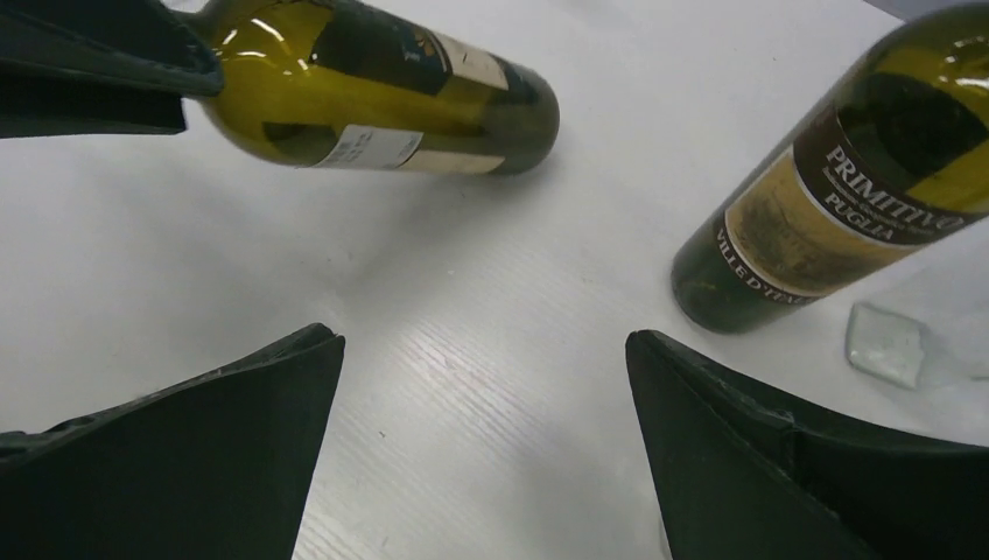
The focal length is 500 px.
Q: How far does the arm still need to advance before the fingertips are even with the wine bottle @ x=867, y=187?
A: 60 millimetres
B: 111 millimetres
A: A
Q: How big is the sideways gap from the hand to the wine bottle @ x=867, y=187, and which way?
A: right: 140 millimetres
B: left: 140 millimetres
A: A
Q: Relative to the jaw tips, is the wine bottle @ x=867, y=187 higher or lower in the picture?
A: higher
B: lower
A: A
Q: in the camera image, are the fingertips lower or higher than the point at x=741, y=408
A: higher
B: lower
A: A
